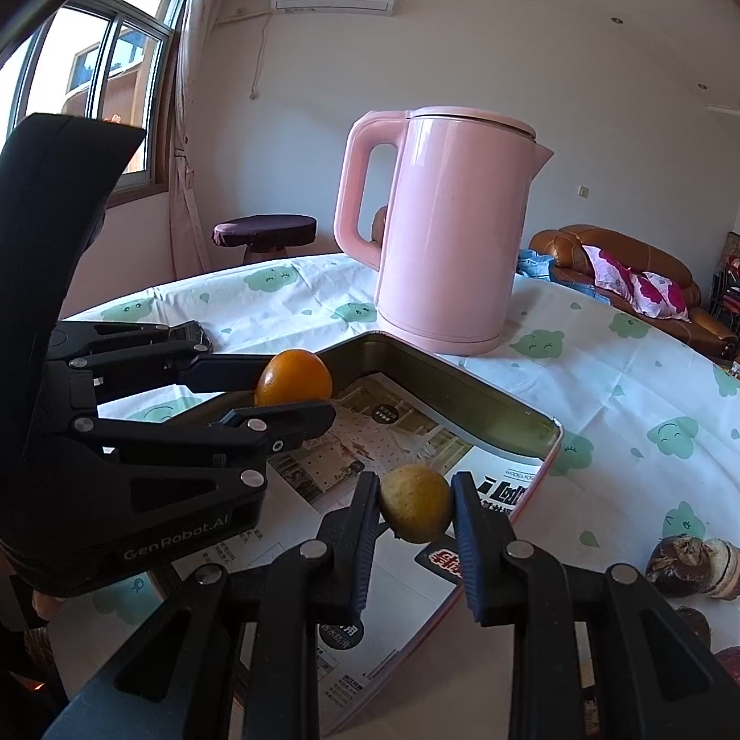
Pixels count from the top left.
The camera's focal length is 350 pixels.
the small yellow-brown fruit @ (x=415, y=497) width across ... 2.3 cm
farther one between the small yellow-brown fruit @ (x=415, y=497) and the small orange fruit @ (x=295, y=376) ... the small orange fruit
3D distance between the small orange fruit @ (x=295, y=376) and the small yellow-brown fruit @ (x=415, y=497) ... 7.8 cm
